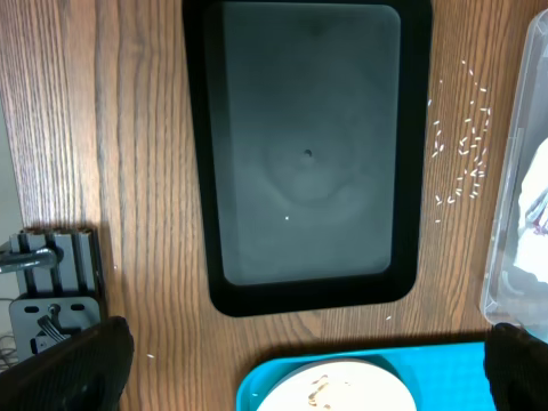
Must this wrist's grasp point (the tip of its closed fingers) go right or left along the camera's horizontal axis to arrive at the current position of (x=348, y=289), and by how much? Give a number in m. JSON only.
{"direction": "right", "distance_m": 0.067}

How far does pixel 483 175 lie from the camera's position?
0.351 metres

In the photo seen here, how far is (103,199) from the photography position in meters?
0.333

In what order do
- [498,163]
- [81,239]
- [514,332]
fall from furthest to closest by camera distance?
[498,163], [81,239], [514,332]

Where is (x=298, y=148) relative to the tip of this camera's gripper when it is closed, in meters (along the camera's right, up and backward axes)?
(0.014, 0.084, -0.236)

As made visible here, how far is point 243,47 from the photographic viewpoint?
1.008 ft

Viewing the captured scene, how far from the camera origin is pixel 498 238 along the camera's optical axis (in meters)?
0.364

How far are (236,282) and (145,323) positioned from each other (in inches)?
3.73

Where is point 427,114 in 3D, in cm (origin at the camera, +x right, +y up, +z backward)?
(14.3, 8.4, -33.1)

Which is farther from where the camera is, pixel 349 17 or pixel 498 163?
pixel 498 163

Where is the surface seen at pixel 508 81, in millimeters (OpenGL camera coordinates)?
(222, 118, -329)

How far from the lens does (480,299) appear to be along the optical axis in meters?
0.388

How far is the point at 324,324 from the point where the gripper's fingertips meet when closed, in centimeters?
30.3

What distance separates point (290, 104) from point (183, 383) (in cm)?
29.5

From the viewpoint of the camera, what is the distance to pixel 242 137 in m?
0.325

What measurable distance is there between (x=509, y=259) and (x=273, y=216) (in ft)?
0.817

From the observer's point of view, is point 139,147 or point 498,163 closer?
point 139,147

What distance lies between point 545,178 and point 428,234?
121mm

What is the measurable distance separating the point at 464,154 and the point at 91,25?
1.113ft

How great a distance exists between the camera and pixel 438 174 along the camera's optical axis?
0.347m

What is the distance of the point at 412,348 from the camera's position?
0.390 metres

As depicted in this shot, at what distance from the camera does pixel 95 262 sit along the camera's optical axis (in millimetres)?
335

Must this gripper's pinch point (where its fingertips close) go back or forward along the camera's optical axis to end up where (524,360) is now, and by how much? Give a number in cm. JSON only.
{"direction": "back", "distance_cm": 2.1}

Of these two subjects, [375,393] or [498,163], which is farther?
[375,393]

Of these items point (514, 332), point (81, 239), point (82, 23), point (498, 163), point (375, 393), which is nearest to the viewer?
point (514, 332)

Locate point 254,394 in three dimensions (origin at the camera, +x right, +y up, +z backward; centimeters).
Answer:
(-2.0, -19.7, -38.9)

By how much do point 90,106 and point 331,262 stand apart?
249 mm
